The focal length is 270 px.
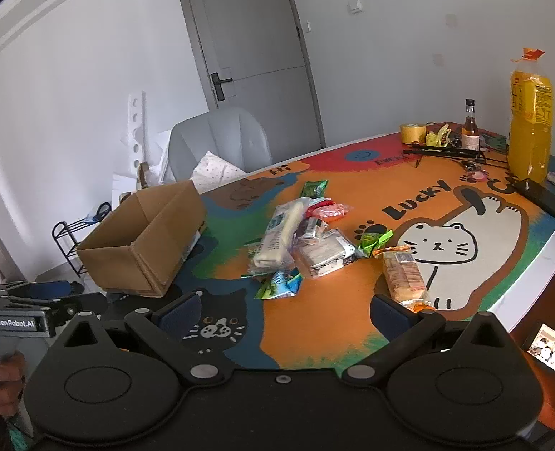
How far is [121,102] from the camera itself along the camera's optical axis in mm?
1610

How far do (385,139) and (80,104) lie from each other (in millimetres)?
2103

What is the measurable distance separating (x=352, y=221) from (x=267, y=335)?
23.1cm

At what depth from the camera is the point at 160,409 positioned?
0.04 m

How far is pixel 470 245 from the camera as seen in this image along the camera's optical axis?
300 mm

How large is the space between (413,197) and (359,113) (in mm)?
1328

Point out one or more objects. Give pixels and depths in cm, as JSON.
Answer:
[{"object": "mat", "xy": [415, 206], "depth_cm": 40.9}]

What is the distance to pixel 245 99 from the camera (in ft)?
6.24

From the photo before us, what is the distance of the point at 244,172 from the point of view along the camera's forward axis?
4.023 ft

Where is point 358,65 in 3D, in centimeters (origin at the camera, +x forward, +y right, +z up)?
(132.5, 47.0, 94.5)

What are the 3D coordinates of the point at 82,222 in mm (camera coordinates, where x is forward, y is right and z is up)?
(1829, -1647, 36)

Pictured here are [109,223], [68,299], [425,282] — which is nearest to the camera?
[68,299]

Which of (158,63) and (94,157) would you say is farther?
(94,157)

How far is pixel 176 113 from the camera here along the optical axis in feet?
5.86

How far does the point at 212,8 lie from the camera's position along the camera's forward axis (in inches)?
58.41

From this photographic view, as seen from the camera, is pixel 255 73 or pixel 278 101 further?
pixel 278 101

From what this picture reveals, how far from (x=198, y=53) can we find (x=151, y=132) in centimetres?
69.3

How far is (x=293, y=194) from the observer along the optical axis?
545 millimetres
